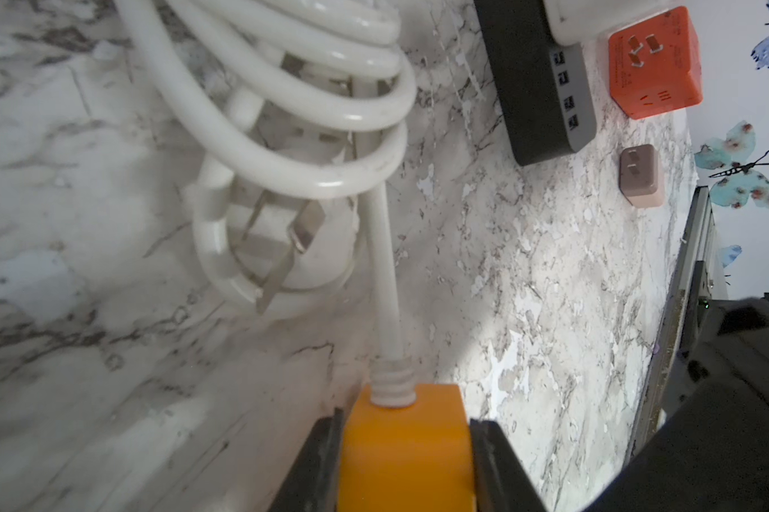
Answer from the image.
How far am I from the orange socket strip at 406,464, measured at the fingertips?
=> About 20 millimetres.
